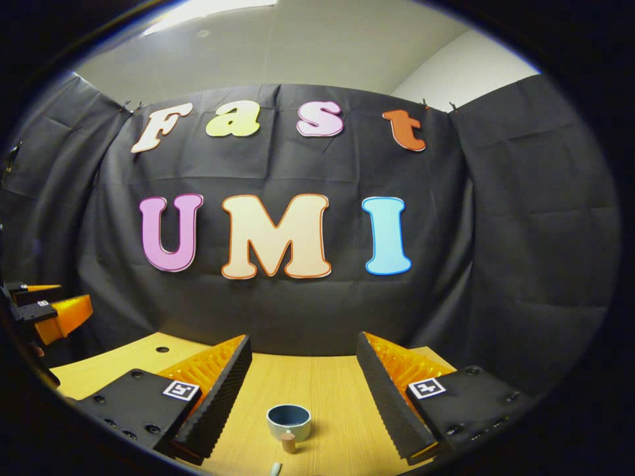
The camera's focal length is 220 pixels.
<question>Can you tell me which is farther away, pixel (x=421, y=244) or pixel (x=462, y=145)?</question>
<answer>pixel (x=462, y=145)</answer>
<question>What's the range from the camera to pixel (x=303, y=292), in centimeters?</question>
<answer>66.5</answer>
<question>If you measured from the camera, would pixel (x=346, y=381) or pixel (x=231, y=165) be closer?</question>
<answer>pixel (x=346, y=381)</answer>
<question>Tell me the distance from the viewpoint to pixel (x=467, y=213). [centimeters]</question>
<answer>76.6</answer>
